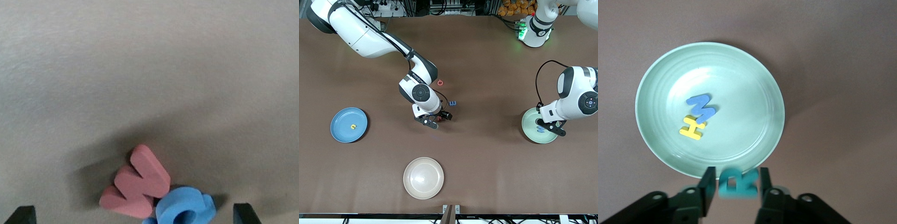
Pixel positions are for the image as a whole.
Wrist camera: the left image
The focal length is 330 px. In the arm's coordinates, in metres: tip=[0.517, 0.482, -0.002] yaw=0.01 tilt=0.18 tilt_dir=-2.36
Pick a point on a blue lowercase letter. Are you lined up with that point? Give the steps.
Blue lowercase letter: at (177, 220)
Going straight down, the gripper lands at: (136, 208)
Error right in the picture ~ 0.021 m
Error up in the picture ~ -0.002 m
Picture right, in the arm's axes = (cos(yaw), sin(yaw)) = (cos(0.01), sin(0.01)) = (1.000, 0.010)
Picture up, in the arm's axes = (-sin(yaw), cos(yaw)) = (-0.010, 1.000)
Move = error right * picture right + error up * picture up = 0.021 * (1.000, 0.010) + (-0.002) * (-0.010, 1.000) = (0.021, -0.002) m
Target = tip + move = (0.517, 0.482) + (0.021, -0.002) = (0.538, 0.480) m
Distance to move = sqrt(0.021**2 + (-0.002)**2) = 0.021 m
Lined up (within 0.02 m)? 0.021 >= 0.02, so no
